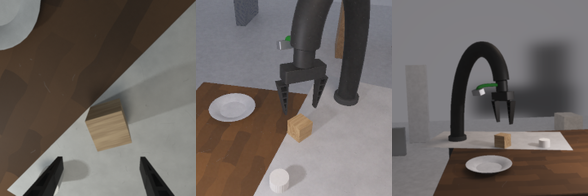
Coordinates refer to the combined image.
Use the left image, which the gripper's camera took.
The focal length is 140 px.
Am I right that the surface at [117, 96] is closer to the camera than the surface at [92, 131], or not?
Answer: no
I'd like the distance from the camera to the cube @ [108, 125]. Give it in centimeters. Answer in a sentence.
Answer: The depth of the cube @ [108, 125] is 19.5 cm.
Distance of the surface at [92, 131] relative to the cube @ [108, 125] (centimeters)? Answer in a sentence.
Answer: In the real scene, the cube @ [108, 125] and the surface at [92, 131] are separated by 2.4 cm, point to point.
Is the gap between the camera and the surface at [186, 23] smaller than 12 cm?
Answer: no
